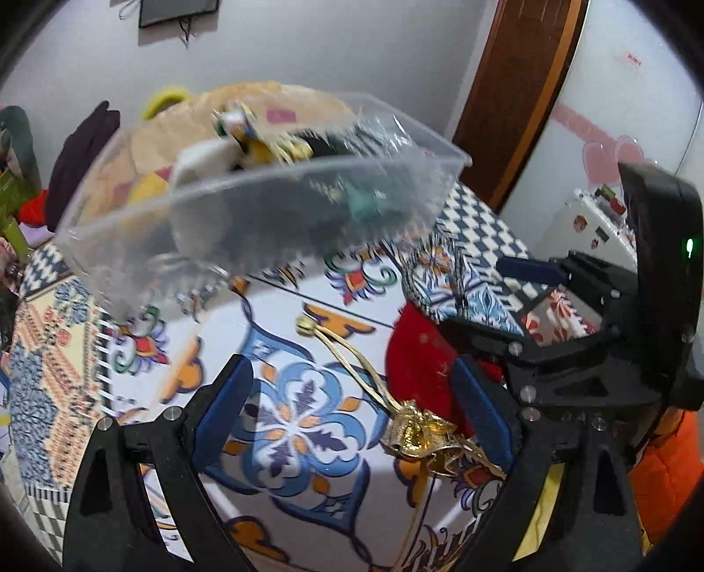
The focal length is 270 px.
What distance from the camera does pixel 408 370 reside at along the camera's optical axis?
0.418 feet

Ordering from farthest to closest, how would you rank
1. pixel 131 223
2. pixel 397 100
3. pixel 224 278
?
pixel 397 100, pixel 224 278, pixel 131 223

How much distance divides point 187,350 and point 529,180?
4.816 feet

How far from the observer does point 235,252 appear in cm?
14.2

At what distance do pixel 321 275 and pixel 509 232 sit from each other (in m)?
0.209

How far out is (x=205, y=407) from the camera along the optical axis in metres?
0.071

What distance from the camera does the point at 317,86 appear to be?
51.10 inches

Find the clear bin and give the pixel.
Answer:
[247, 210]

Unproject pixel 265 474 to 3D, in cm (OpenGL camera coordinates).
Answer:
(-4.1, -8.9, -9.8)

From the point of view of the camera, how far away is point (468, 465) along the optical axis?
4.37 inches

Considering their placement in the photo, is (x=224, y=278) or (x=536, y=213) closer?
(x=224, y=278)

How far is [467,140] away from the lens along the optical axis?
1931 millimetres

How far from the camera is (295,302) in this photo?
16.0 centimetres

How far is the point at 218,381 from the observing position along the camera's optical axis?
0.087 metres

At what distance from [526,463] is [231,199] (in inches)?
5.79

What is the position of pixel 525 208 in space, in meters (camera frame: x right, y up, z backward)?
(0.889, 0.388, -1.146)

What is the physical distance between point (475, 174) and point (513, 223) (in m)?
0.969

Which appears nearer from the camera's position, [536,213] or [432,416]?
[432,416]
